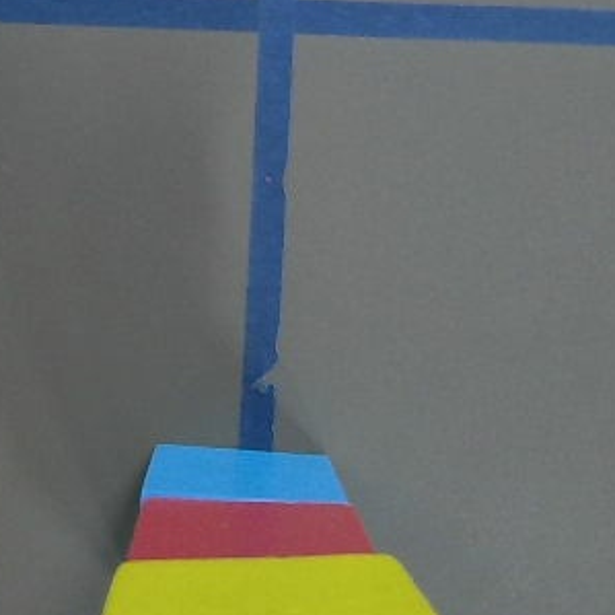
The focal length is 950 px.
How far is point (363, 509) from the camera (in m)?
0.27
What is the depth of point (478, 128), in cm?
27.1
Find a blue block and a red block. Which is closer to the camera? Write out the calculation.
Blue block: pixel (184, 472), depth ≈ 24.7 cm
Red block: pixel (173, 527), depth ≈ 20.2 cm
Compare the depths: 20.2 < 24.7
Closer: red block
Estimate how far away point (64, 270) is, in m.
0.27
